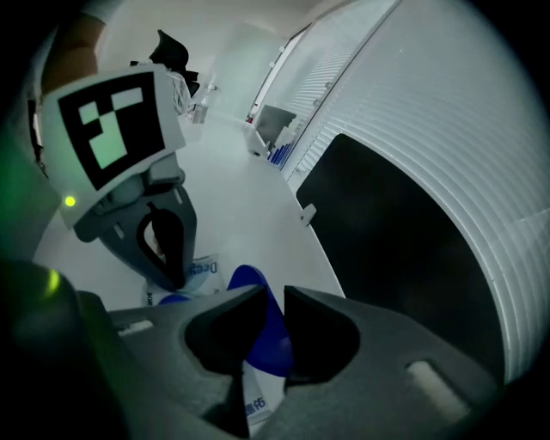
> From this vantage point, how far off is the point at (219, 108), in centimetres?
109.2 cm
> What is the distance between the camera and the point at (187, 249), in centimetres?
12.8 cm
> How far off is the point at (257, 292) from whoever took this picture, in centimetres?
9.4 cm
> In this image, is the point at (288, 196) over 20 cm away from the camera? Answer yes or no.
yes
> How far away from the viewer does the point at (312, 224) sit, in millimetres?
351 mm
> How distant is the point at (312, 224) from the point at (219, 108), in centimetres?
162.5 cm
